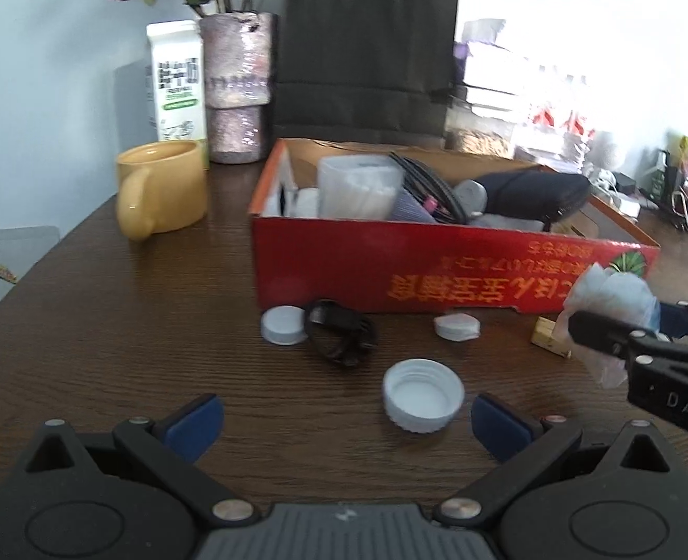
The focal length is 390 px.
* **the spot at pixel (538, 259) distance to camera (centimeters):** 24.8
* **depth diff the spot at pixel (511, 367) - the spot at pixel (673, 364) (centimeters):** 11.8
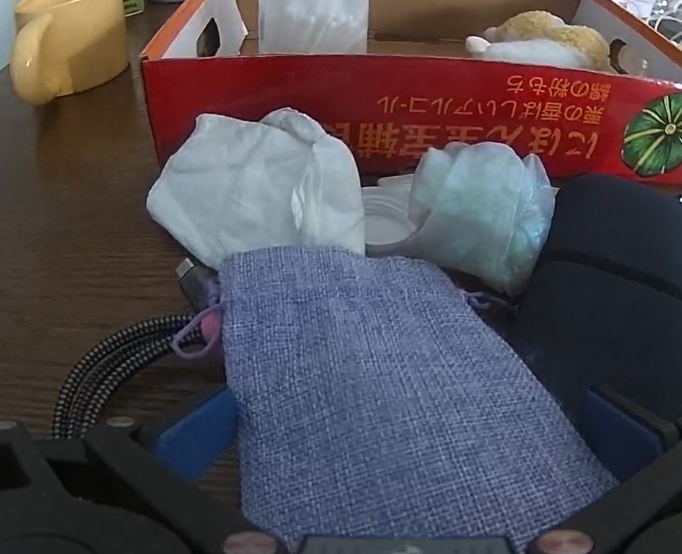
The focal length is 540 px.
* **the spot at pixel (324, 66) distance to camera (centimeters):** 23.7
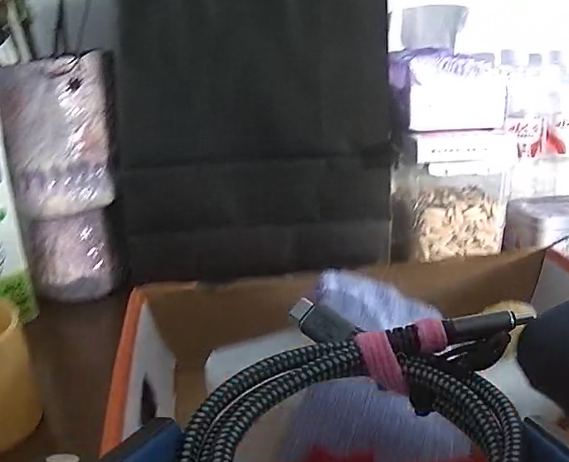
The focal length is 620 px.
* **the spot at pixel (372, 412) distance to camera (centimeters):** 30.1
